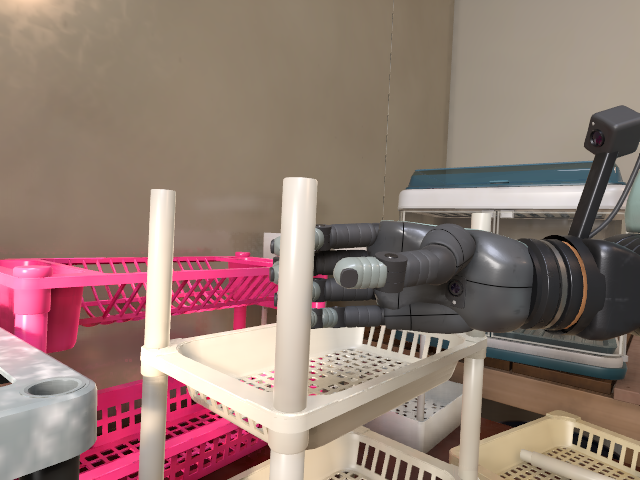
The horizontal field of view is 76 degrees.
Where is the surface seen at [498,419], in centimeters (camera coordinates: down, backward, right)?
(59.9, -137.5, 59.6)

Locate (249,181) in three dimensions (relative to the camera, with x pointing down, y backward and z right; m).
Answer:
(-0.114, -0.804, -0.138)

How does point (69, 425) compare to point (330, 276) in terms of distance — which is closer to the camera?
point (69, 425)

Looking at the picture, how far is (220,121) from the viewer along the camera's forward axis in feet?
2.449

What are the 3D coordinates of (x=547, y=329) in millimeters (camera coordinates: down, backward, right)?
(58, -266, 147)

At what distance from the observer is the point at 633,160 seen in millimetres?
1159

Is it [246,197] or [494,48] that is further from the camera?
[494,48]

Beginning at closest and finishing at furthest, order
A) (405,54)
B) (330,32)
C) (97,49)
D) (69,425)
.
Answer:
(69,425) < (97,49) < (330,32) < (405,54)

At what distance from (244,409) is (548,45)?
4.928ft

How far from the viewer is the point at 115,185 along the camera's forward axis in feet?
2.000

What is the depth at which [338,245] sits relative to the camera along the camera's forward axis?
0.280 metres

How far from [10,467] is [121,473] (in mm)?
277

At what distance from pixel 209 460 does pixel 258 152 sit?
54.1 centimetres

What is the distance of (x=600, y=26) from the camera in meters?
1.216

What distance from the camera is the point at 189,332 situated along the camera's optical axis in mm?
716

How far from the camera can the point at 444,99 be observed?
1.474m

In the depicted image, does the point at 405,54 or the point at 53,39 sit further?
the point at 405,54

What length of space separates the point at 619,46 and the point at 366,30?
0.746m

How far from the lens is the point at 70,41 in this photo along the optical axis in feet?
1.825

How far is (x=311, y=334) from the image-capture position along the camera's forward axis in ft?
1.420

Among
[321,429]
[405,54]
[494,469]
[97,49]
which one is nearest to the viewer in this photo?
[321,429]

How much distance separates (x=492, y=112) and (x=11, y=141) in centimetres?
136.1

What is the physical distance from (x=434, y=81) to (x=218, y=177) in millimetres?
973
